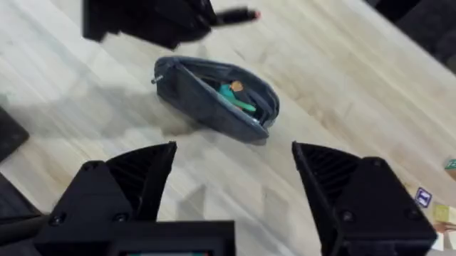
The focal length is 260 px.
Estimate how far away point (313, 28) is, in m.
0.585
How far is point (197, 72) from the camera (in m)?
0.452
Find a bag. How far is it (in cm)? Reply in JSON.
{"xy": [194, 79], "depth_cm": 42.2}
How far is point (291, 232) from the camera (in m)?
0.472
